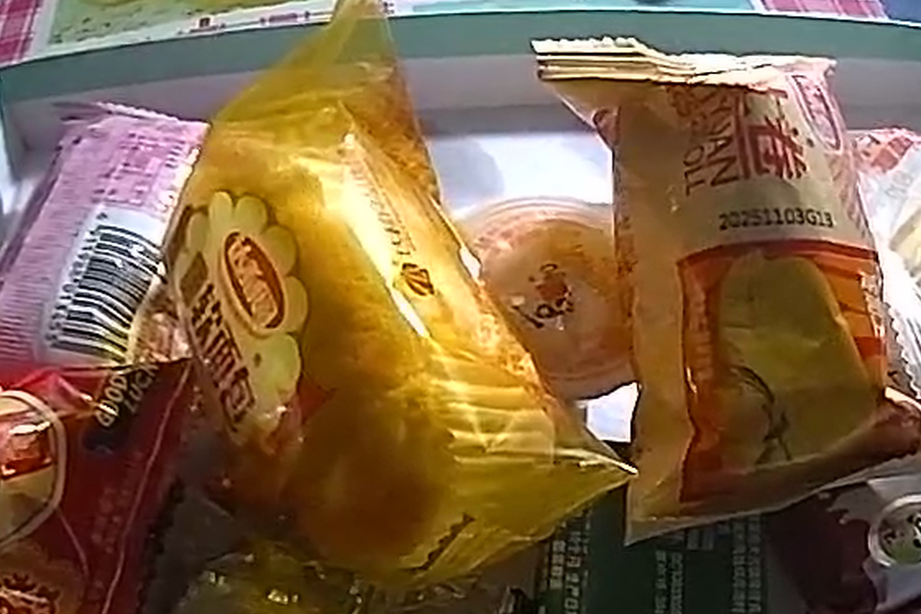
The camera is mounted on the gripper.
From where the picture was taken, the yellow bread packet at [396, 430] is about 143 mm away.
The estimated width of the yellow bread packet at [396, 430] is 47 mm.
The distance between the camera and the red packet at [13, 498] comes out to 159 mm.
